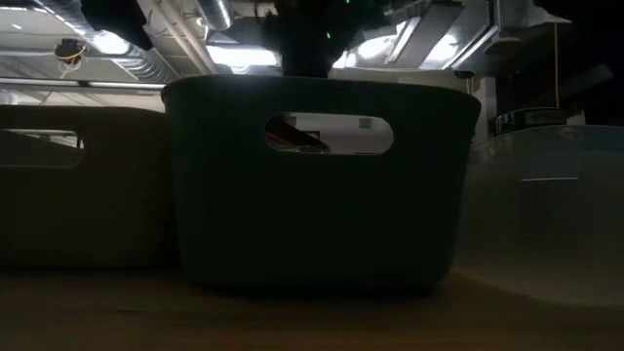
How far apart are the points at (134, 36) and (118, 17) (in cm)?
3.0
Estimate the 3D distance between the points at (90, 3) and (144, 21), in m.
0.104
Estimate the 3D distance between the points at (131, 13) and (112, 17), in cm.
7.4
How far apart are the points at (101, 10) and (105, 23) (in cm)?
1.8
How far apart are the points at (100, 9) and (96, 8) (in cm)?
0.7
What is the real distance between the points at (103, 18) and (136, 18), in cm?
8.0
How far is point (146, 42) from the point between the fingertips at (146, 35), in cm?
2.5
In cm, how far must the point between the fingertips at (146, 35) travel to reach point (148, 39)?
2.6
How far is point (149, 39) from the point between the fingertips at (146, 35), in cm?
2.6
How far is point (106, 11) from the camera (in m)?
0.378
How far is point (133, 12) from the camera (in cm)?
33.0
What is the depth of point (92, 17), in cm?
37.6
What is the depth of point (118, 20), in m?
0.380
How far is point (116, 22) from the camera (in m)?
0.379
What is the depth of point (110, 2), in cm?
32.0
